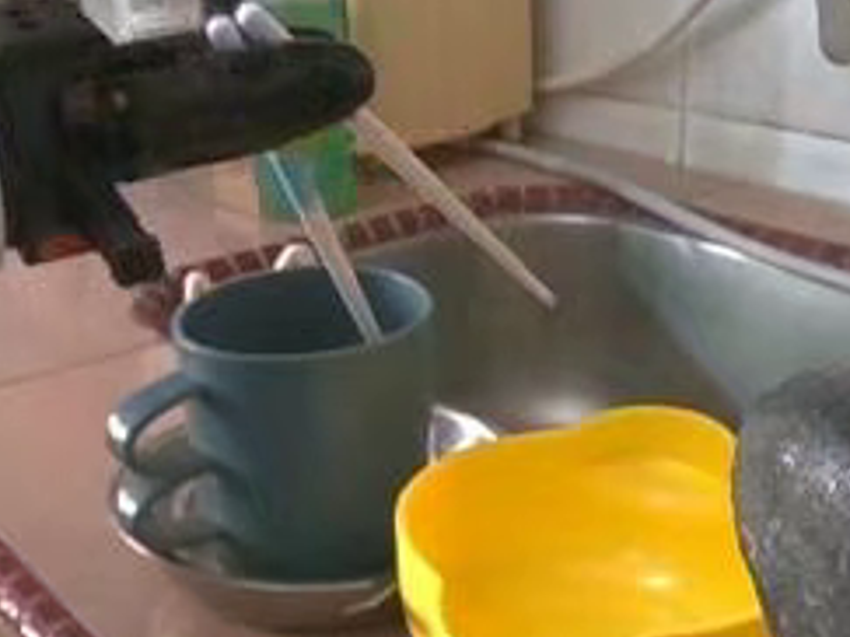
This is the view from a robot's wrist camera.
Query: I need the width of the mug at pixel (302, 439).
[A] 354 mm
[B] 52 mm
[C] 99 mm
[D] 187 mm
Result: [C]
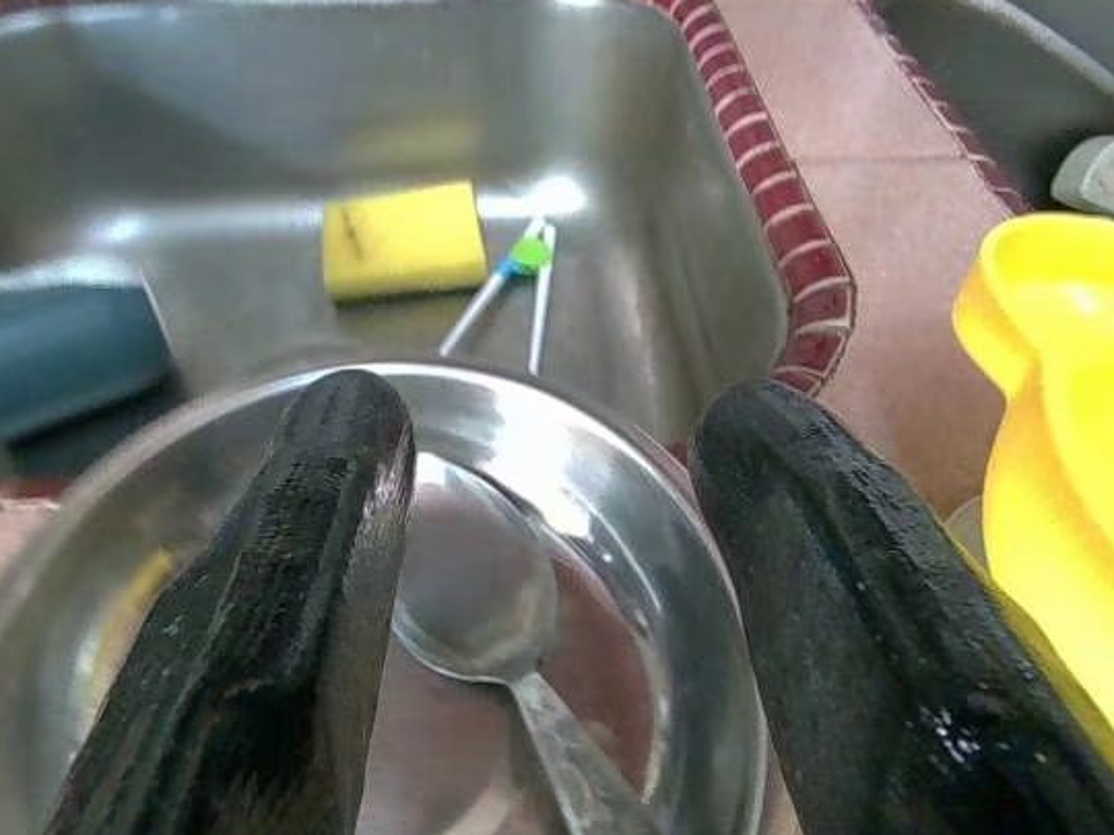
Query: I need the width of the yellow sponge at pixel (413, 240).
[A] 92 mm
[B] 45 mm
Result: [A]
